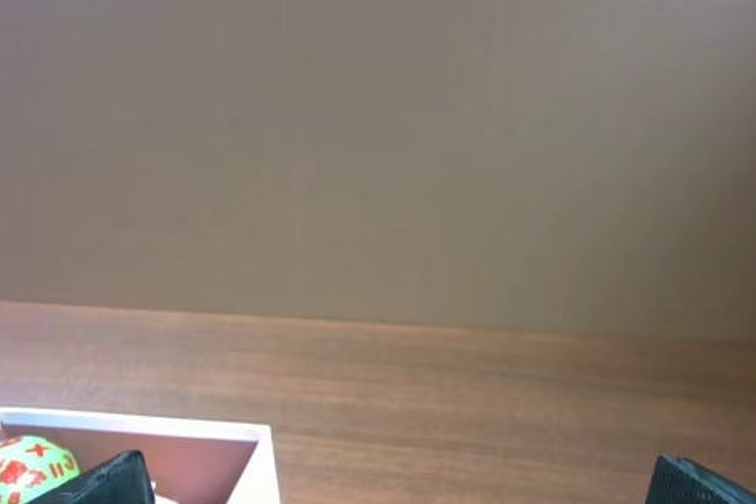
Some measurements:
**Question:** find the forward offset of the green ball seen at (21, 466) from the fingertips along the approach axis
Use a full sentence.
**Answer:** The approach depth from the fingertips to the green ball seen at (21, 466) is about 16.0 centimetres.

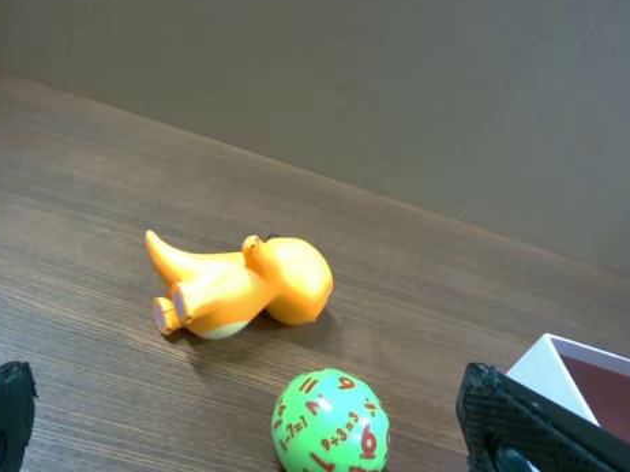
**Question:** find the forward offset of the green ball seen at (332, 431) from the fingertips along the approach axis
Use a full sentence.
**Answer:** The approach depth from the fingertips to the green ball seen at (332, 431) is about 8.5 centimetres.

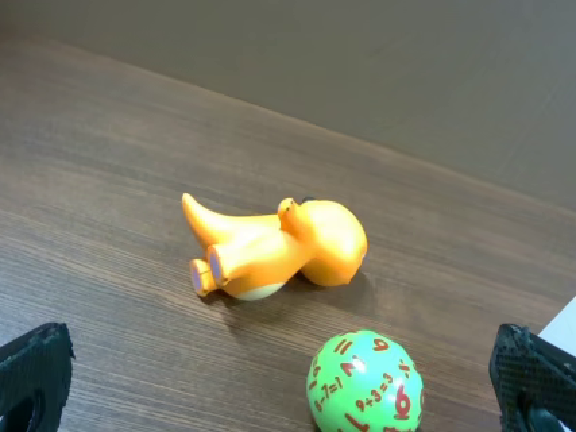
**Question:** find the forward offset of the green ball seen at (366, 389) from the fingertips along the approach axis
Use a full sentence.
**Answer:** The approach depth from the fingertips to the green ball seen at (366, 389) is about 8.6 centimetres.

